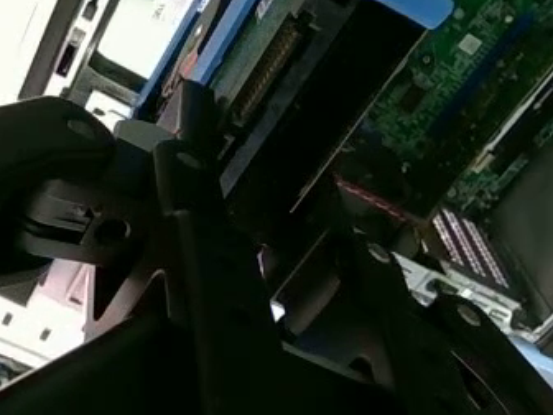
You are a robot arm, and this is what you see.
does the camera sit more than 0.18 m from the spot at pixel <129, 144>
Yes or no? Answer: no
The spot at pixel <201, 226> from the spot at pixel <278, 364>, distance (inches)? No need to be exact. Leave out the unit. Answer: 1
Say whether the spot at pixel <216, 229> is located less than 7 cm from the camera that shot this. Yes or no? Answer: no
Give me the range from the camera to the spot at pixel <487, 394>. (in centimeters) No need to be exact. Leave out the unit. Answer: 11
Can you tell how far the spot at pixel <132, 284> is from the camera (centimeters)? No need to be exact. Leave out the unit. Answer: 10
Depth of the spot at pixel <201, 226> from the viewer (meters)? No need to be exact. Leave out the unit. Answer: 0.09
